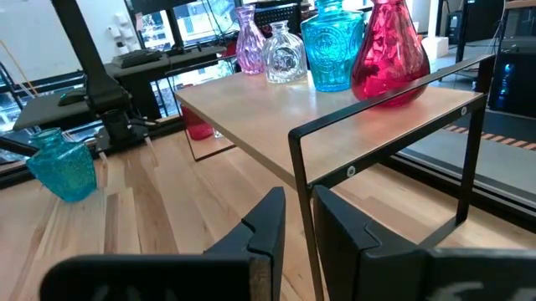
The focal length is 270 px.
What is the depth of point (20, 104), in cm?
259.4
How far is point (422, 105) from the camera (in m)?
0.237
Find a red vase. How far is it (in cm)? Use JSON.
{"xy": [391, 63], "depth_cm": 22.9}
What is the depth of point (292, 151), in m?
0.157
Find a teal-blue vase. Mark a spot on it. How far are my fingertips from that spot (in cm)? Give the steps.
Where the fingertips would meet: at (299, 197), depth ≈ 10.9 cm
Teal-blue vase: at (60, 164), depth ≈ 45.2 cm
Forward = object depth − fingertip depth = 45.2 − 10.9 = 34.3 cm
Right of the fingertips ≈ -36.9 cm
Down from the fingertips ≈ 0.4 cm
Total distance = √(forward² + right² + down²) = √(34.3² + (-36.9)² + 0.4²) = 50.4 cm
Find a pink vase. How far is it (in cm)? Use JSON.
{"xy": [249, 43], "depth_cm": 46.9}
